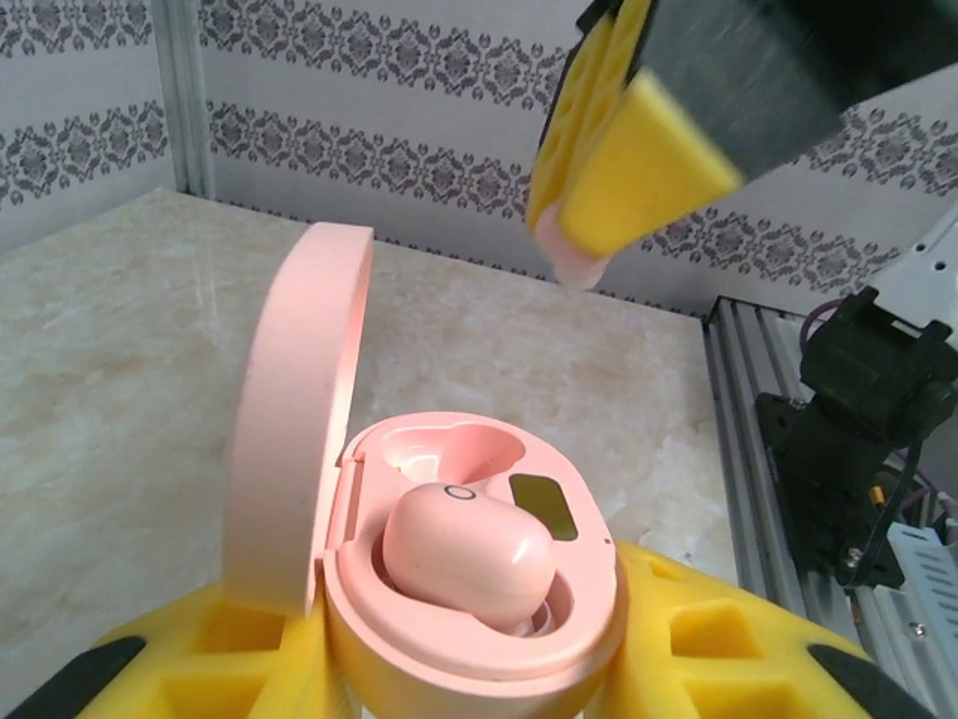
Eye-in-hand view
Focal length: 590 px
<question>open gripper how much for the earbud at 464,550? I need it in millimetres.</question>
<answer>14 mm</answer>
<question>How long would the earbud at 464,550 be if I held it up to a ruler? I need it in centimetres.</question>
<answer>2.1 cm</answer>
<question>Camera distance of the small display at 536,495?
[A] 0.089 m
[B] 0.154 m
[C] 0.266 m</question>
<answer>[A]</answer>
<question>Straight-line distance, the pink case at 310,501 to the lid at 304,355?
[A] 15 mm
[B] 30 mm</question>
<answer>[A]</answer>
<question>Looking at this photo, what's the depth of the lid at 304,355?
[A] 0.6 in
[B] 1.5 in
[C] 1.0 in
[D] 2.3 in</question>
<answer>[D]</answer>
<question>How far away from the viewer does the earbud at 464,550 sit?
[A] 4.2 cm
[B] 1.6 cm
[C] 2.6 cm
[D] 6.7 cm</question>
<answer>[D]</answer>
